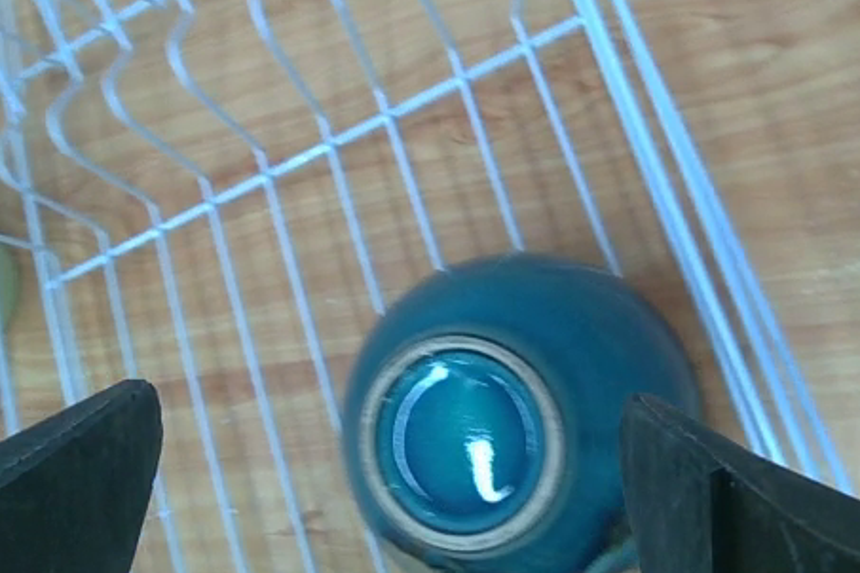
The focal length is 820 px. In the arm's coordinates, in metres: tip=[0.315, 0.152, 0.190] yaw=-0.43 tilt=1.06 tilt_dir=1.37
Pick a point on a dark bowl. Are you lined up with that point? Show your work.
Dark bowl: pixel (511, 351)
Where the gripper would land if lowered straight down: (511, 408)
Offset right in the image: about 0.001 m
Offset up in the image: about 0.015 m
Image right, in the arm's axes = (cos(yaw), sin(yaw)) = (cos(-0.43), sin(-0.43)) = (0.909, -0.417)
Image up, in the arm's axes = (-sin(yaw), cos(yaw)) = (0.417, 0.909)
Move = offset right * image right + offset up * image up = 0.001 * (0.909, -0.417) + 0.015 * (0.417, 0.909) = (0.007, 0.013) m
Goal = tip + move = (0.315, 0.152) + (0.007, 0.013) = (0.322, 0.165) m
Length of the move = sqrt(0.007^2 + 0.013^2) = 0.015 m
Lined up (within 0.02 m)? 0.015 < 0.02, so yes
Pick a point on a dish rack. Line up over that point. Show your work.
Dish rack: pixel (299, 90)
Where the gripper would land if lowered straight down: (511, 408)
Offset right in the image: about -0.115 m
Offset up in the image: about 0.140 m
Image right, in the arm's axes = (cos(yaw), sin(yaw)) = (cos(-0.43), sin(-0.43)) = (0.909, -0.417)
Image up, in the arm's axes = (-sin(yaw), cos(yaw)) = (0.417, 0.909)
Move = offset right * image right + offset up * image up = -0.115 * (0.909, -0.417) + 0.140 * (0.417, 0.909) = (-0.046, 0.175) m
Goal = tip + move = (0.315, 0.152) + (-0.046, 0.175) = (0.269, 0.327) m
Length of the move = sqrt((-0.046)^2 + 0.175^2) = 0.181 m
Already lined up (within 0.02 m)? 0.181 >= 0.02, so no
